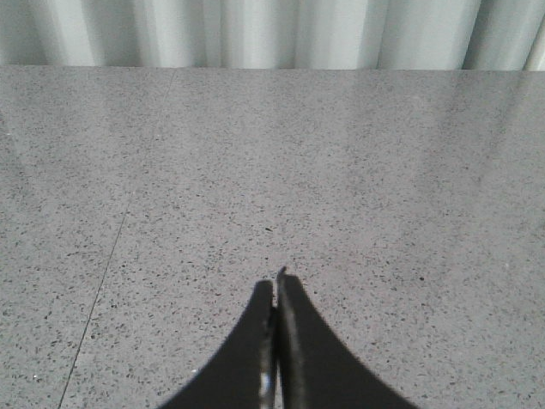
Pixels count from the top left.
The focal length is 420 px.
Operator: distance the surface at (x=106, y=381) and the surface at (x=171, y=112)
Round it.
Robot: 0.34 m
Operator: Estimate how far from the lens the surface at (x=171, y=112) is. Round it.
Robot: 0.52 m
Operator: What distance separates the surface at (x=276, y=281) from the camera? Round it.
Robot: 0.31 m
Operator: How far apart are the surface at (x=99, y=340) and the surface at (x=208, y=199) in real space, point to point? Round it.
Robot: 0.16 m
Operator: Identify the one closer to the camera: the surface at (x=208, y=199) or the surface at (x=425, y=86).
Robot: the surface at (x=208, y=199)
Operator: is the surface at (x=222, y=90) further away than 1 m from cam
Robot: nope
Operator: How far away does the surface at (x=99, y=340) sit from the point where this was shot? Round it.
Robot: 0.27 m
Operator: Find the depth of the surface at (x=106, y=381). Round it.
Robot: 0.25 m
